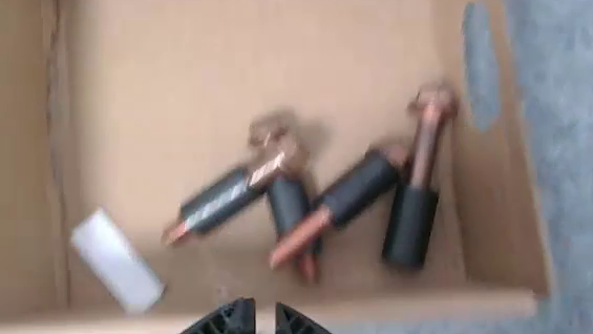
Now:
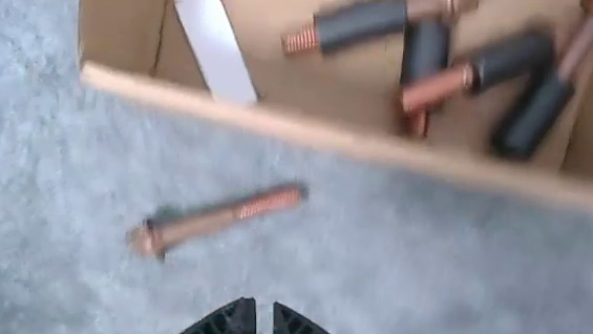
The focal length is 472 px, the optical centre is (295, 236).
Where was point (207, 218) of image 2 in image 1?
out of view
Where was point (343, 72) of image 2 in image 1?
[229, 243]
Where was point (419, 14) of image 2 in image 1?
[266, 179]
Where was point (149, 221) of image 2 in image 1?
out of view
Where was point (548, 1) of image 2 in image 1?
[387, 123]
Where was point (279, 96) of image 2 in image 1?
[179, 282]
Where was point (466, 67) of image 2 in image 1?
[322, 207]
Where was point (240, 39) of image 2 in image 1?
[135, 242]
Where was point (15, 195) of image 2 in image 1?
out of view
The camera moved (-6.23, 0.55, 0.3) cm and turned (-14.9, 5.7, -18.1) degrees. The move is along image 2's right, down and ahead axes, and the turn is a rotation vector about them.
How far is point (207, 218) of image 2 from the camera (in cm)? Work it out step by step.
In image 1: out of view, so can't triangulate
Depth ≈ 20.0 cm
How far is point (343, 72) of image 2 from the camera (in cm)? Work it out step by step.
In image 1: (229, 243)
Lens distortion: small
Corrected for the turn = (229, 243) rotated by (14.9, -5.7, 18.1) degrees = (199, 89)
Parallax in x = 199 - 343 = -144 px
Pixels from centre = 199 - 295 = -96 px
Depth = (focal length × move right - pixels from centre × move ahead) / parallax = (472 × (-6.23) - (-96) × 0.3) / (-144) = (-2940.56 - (-28.8)) / (-144) = -2911.76 / (-144) = 20.2 cm
